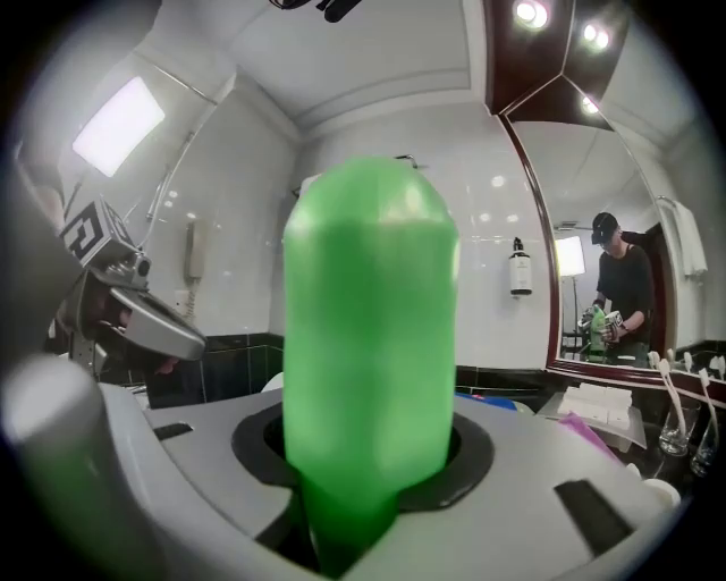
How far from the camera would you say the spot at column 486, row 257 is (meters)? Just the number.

0.470

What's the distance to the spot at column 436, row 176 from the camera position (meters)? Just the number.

0.557

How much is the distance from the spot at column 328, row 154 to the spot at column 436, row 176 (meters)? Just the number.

0.627

